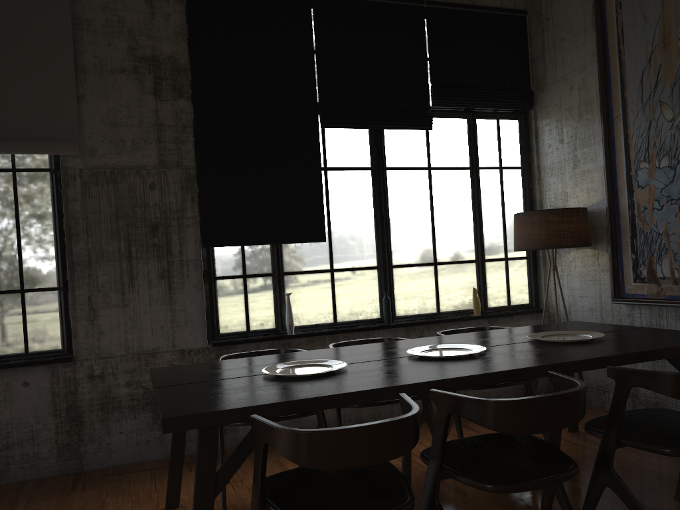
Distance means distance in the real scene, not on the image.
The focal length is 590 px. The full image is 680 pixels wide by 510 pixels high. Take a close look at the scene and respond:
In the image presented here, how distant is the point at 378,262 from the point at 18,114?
11.6 ft

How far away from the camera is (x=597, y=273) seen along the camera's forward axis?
6004 millimetres

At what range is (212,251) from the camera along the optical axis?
5586 mm

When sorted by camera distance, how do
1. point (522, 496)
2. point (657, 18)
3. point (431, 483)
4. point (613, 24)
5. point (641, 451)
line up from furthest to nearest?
point (613, 24) > point (657, 18) > point (641, 451) > point (522, 496) > point (431, 483)

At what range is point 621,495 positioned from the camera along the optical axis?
3.20 m

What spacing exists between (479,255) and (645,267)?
1.72 metres

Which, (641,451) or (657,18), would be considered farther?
(657,18)

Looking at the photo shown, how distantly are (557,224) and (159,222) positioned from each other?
3.75 meters

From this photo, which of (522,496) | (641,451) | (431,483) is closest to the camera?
(431,483)

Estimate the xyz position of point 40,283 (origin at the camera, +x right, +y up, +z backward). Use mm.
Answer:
(-2597, -86, -5099)

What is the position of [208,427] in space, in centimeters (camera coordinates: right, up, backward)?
(-63, -73, -280)

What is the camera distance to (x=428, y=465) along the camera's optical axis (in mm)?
2968

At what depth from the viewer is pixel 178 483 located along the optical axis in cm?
415

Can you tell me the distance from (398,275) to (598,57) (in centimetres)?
287

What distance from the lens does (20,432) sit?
16.2 feet

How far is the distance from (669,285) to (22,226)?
5630 millimetres

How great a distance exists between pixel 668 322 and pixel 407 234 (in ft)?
8.48

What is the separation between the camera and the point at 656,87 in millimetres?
5141

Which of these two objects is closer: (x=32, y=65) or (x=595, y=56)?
(x=32, y=65)

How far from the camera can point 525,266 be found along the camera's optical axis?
679 centimetres

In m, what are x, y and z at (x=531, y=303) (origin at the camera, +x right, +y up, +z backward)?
(2.21, -0.34, -6.79)

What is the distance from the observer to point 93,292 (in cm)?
515
